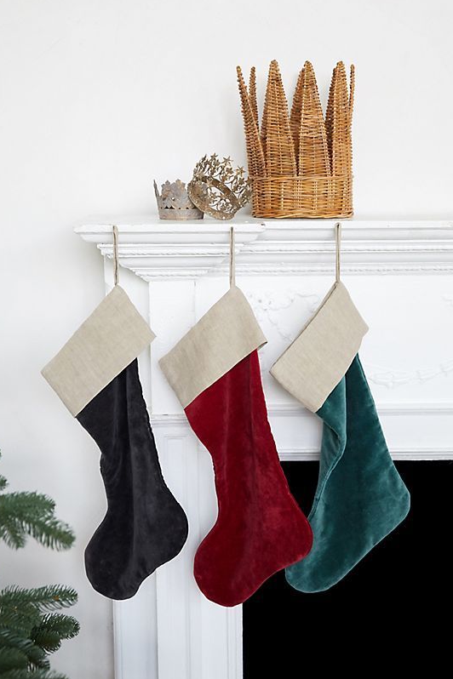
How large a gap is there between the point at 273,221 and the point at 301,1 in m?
0.44

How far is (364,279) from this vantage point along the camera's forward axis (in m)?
1.23

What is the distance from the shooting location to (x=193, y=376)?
116cm

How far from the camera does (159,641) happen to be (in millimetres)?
1318

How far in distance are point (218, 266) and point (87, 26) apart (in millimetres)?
514

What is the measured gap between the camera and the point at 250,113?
1.18 meters

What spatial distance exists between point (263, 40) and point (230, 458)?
0.74 m

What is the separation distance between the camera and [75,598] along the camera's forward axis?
1151mm

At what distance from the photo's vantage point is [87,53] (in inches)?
51.4

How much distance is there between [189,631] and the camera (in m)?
1.33

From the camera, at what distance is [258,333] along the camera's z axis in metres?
1.13

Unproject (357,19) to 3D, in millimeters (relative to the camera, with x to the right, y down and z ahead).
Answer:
(232, -569, 1291)

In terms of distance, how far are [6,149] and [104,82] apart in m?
0.22

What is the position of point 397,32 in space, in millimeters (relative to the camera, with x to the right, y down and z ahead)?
(304, -547, 1295)

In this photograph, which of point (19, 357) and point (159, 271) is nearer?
point (159, 271)

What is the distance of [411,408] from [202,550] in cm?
43

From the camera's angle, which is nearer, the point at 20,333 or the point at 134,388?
the point at 134,388

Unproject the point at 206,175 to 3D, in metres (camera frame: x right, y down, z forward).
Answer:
(-0.03, -0.25, 1.13)

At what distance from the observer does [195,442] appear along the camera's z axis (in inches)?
49.7

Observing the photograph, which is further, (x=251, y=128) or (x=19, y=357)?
(x=19, y=357)

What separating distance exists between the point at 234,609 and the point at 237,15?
1.07m
